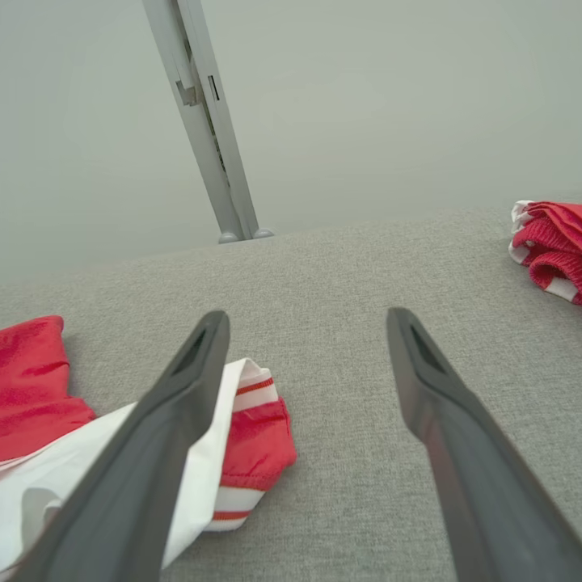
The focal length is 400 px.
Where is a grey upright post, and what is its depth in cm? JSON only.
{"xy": [204, 121], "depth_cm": 64.0}
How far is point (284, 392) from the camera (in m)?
0.24
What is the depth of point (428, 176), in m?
0.66
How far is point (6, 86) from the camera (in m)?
0.62
